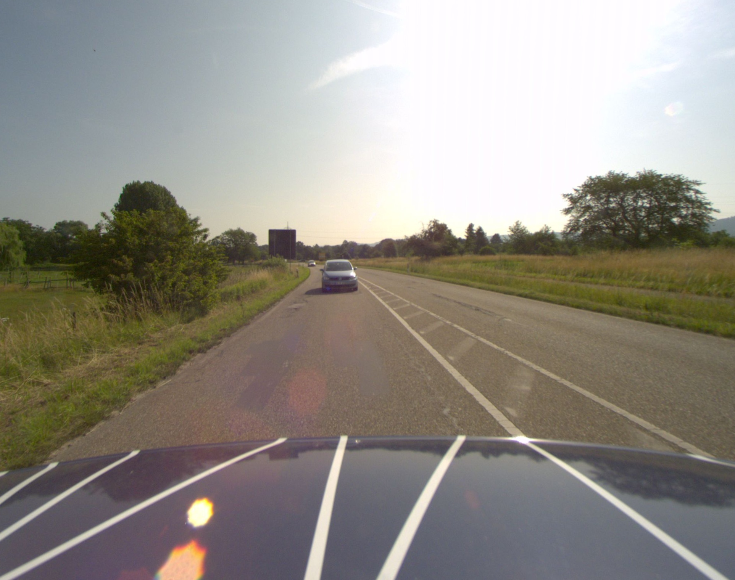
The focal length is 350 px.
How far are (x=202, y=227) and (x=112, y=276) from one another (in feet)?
12.2

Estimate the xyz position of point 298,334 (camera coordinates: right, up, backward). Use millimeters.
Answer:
(-1661, -1016, -8094)

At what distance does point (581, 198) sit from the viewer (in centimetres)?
6304

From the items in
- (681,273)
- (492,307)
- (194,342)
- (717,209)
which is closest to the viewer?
(194,342)

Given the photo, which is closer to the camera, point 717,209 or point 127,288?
point 127,288

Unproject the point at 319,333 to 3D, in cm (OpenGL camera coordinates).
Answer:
(-115, -98, -796)

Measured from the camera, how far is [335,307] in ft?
40.3

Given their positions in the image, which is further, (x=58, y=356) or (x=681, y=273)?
(x=681, y=273)

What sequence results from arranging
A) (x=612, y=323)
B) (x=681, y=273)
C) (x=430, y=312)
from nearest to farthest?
(x=612, y=323), (x=430, y=312), (x=681, y=273)

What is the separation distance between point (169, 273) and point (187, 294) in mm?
905

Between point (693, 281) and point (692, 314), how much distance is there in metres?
8.20

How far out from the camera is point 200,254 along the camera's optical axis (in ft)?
41.0

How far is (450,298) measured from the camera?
1358 cm

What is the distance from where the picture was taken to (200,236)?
38.6 feet

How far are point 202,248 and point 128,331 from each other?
5.79m

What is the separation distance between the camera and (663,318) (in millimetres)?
9614

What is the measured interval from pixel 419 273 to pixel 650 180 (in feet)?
161

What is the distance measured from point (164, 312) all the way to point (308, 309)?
443 centimetres

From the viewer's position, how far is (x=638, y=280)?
18.1 meters

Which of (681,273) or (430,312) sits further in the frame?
(681,273)

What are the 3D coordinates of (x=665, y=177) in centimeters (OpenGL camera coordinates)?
(4612, 1773, -5653)

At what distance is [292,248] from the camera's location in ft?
128

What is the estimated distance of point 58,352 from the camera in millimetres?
5669
